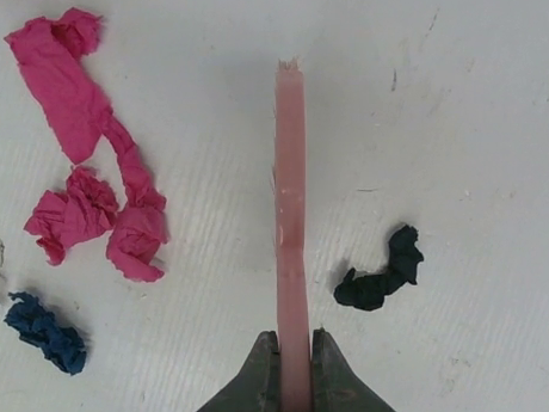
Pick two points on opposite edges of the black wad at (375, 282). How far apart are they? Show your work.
Actual size ≈ 5.8 cm
Edges: (348, 306), (417, 247)
Size in the image = sqrt((417 - 348)^2 + (306 - 247)^2) = 91 px
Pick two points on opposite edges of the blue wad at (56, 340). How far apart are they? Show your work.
Actual size ≈ 5.6 cm
Edges: (13, 305), (85, 364)
Size in the image = sqrt((85 - 13)^2 + (364 - 305)^2) = 93 px
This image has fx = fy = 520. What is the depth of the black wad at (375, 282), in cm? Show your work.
Depth = focal length * actual size / size in the image = 520 * 5.8 / 91 = 33.1 cm
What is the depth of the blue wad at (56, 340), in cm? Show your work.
Depth = focal length * actual size / size in the image = 520 * 5.6 / 93 = 31.3 cm
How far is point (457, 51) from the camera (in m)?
0.31
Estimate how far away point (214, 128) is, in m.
0.31
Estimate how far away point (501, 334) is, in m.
0.35
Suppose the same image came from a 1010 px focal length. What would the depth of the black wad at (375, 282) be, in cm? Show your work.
Depth = focal length * actual size / size in the image = 1010 * 5.8 / 91 = 64.4 cm
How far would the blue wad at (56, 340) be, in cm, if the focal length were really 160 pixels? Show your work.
Depth = focal length * actual size / size in the image = 160 * 5.6 / 93 = 9.6 cm
